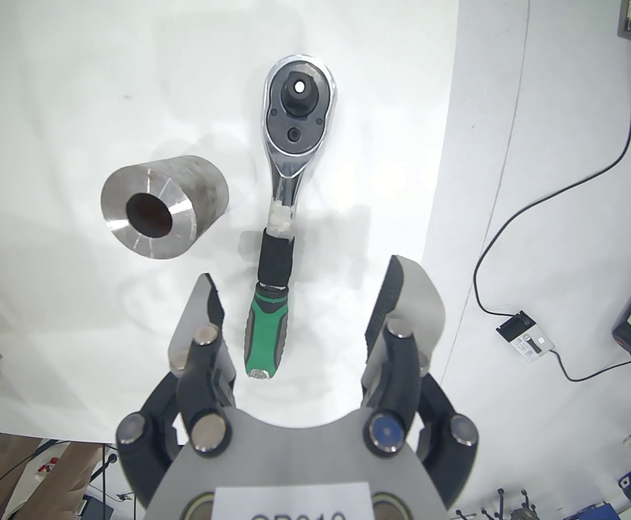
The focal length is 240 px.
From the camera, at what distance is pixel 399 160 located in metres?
0.14

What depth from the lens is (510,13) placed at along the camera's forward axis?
53.2 cm

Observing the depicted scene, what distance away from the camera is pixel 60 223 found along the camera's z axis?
146 millimetres

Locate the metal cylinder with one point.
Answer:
(165, 204)

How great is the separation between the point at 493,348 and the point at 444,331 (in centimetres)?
29.6

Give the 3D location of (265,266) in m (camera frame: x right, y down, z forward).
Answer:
(-0.028, 0.007, 0.145)

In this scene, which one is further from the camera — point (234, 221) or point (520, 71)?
point (520, 71)

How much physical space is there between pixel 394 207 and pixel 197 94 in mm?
126

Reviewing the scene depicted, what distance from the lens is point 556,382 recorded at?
1.22 m

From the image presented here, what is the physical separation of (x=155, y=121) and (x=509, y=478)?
3.06 meters

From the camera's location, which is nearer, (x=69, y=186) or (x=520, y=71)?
(x=69, y=186)

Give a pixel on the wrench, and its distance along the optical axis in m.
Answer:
(287,197), 0.121 m

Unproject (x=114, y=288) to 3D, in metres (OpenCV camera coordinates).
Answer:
(-0.144, 0.025, 0.170)

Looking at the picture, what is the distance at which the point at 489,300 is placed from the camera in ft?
3.02

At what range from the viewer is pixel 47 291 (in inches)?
6.69

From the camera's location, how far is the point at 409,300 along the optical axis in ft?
0.30

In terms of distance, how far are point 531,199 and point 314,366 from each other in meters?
0.94

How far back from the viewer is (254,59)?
0.11 meters

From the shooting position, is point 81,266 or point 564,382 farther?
point 564,382
